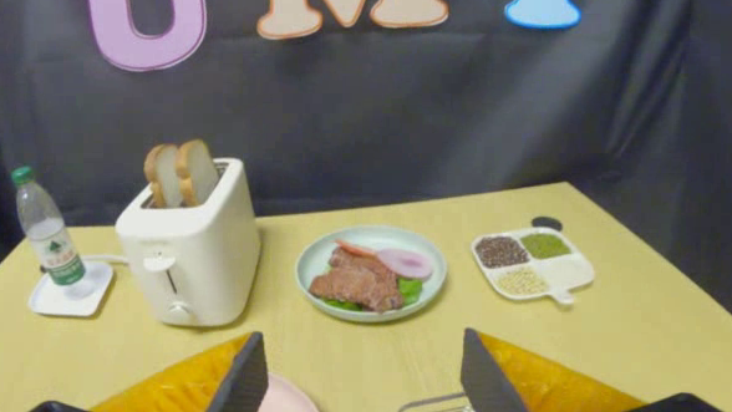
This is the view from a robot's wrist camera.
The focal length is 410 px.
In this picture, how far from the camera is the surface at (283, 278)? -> 0.580 metres
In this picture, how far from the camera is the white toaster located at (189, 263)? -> 0.418 metres
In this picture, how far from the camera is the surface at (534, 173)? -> 0.793 metres
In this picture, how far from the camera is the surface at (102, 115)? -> 0.688 metres
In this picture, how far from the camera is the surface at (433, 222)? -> 0.703 metres
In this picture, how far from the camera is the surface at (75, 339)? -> 0.422 metres
